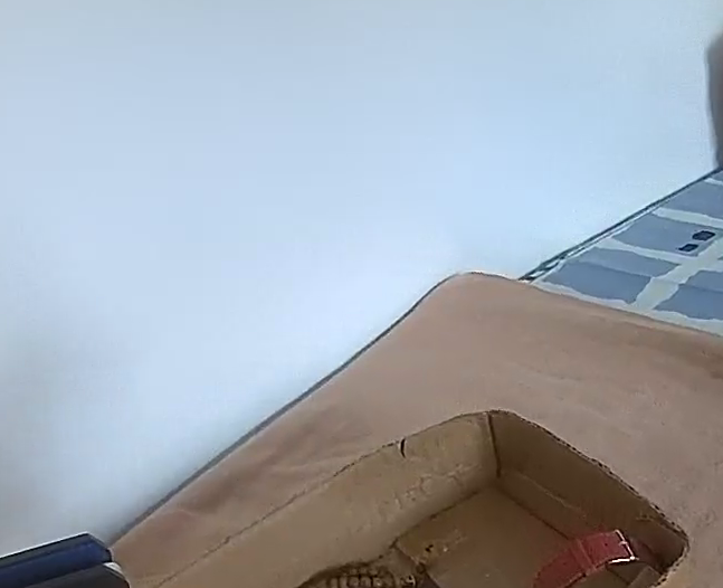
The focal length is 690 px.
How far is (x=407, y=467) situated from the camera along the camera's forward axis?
0.398 m

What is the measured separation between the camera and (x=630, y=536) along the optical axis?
304 mm

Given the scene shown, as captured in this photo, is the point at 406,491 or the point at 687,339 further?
the point at 687,339

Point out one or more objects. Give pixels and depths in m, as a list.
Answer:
- red-strap watch [583,558]: 0.280 m

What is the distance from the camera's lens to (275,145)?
0.549m

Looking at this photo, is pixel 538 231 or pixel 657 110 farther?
pixel 657 110

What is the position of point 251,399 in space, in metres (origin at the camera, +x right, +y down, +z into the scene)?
(-0.093, 0.084, 0.574)

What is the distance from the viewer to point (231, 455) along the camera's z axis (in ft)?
1.749

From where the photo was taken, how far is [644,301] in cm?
64.9

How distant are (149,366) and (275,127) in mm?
205

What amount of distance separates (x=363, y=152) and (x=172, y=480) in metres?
0.315

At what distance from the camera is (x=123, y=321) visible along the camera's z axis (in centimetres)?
49.0

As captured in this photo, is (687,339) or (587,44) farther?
(587,44)

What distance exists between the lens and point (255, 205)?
54.8cm

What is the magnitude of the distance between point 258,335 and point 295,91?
20.2cm

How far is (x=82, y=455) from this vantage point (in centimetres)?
47.8

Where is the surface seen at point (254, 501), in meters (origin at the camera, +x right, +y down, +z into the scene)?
(-0.081, 0.143, 0.477)

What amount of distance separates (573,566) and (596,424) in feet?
0.655
